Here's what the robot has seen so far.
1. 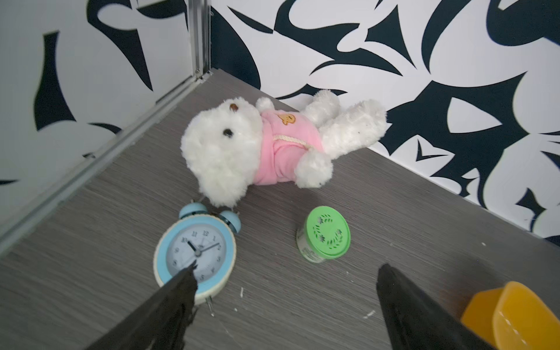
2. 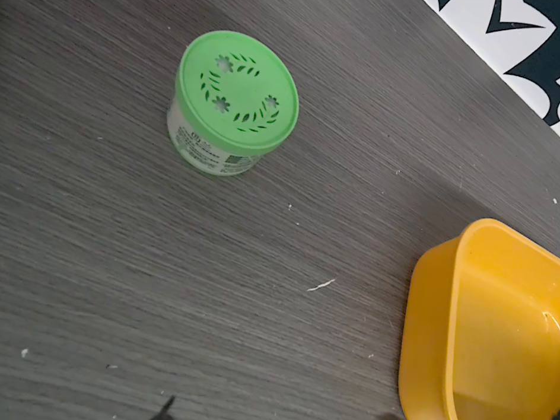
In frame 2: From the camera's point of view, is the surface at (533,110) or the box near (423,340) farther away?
Between the surface at (533,110) and the box near (423,340), the one that lies farther from the camera is the surface at (533,110).

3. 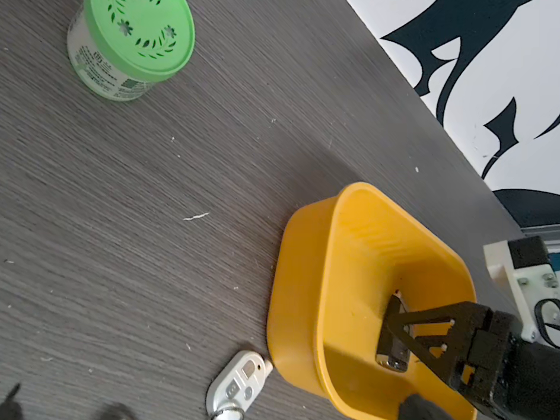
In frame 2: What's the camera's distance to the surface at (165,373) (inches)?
The surface at (165,373) has a depth from the camera of 9.1 inches.

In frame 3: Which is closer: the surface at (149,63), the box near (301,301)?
Weighing the surface at (149,63) against the box near (301,301) for camera distance, the nearer is the surface at (149,63).

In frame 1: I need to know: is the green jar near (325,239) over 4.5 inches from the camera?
Yes

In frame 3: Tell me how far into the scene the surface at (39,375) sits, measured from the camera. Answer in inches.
The surface at (39,375) lies at roughly 7.9 inches from the camera.

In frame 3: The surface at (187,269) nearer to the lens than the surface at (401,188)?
Yes

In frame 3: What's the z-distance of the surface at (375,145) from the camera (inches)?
The image puts the surface at (375,145) at a depth of 19.7 inches.

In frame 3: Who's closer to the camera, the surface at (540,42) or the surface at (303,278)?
Checking the surface at (540,42) against the surface at (303,278), the one with less depth is the surface at (303,278).

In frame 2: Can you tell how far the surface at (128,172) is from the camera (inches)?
The estimated depth of the surface at (128,172) from the camera is 9.9 inches.

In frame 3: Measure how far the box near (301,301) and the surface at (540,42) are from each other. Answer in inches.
From the box near (301,301) to the surface at (540,42) it is 18.9 inches.

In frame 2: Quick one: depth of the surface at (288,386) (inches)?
The range from the camera to the surface at (288,386) is 9.9 inches.

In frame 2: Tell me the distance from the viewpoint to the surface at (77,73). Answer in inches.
Looking through the camera, the surface at (77,73) is about 10.0 inches away.

